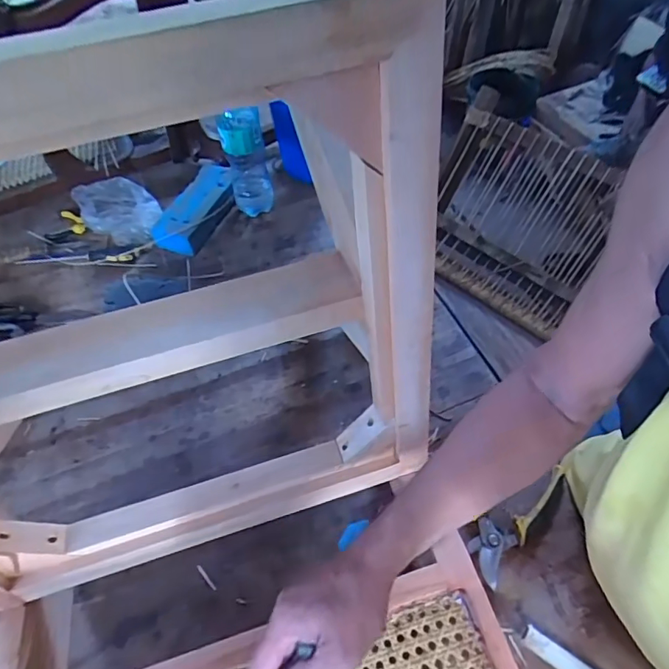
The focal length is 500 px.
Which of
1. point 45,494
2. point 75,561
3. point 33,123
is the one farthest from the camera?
point 45,494

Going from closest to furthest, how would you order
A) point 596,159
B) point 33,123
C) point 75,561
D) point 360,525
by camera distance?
point 33,123 → point 75,561 → point 360,525 → point 596,159

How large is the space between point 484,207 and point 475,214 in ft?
0.16

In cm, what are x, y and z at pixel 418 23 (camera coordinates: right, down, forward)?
(4.5, -16.5, 26.4)

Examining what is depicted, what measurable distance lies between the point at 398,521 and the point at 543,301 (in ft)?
5.40

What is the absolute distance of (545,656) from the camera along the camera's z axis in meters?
0.54

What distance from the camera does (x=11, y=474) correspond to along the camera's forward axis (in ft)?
2.34

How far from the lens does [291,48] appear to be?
0.26m

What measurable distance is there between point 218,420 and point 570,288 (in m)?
1.54

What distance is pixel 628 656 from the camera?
55.6 cm

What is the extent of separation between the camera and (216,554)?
25.48 inches

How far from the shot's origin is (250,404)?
0.78 m

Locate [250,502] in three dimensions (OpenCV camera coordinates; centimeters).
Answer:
(-9.0, 18.2, 53.7)

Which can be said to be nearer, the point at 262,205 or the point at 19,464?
the point at 19,464

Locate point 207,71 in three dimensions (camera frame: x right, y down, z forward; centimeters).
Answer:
(-6.4, -13.3, 25.2)

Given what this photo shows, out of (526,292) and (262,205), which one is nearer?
(262,205)

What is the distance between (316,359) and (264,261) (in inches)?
10.90

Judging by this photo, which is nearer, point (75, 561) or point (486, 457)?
point (486, 457)

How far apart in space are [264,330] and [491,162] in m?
1.97

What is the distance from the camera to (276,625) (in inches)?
14.93

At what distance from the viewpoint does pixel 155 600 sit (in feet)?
2.02

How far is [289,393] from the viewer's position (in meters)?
0.79

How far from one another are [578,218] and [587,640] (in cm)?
161.9
